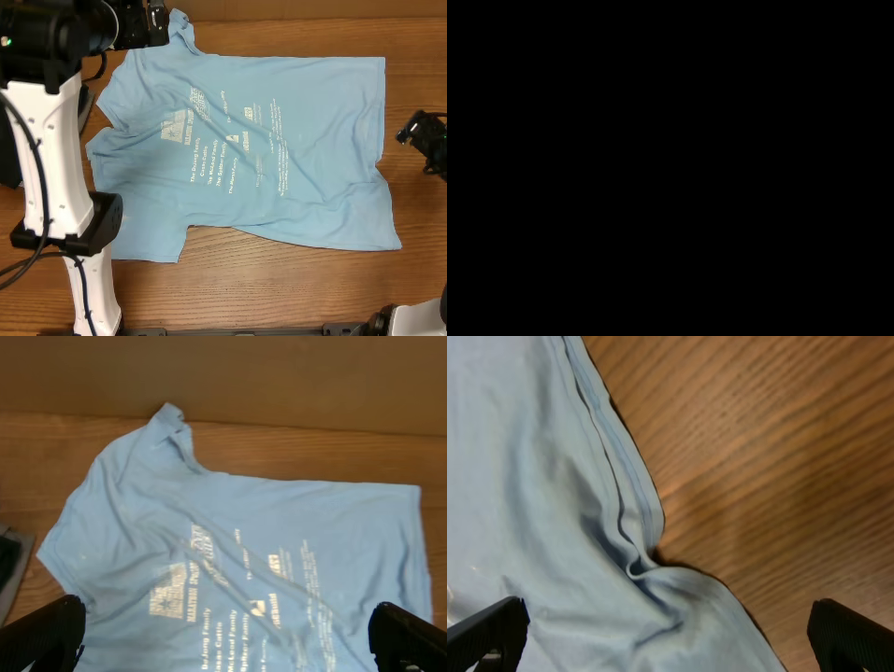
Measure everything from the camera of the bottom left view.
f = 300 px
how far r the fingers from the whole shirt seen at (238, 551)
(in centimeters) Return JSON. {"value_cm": 40.1}
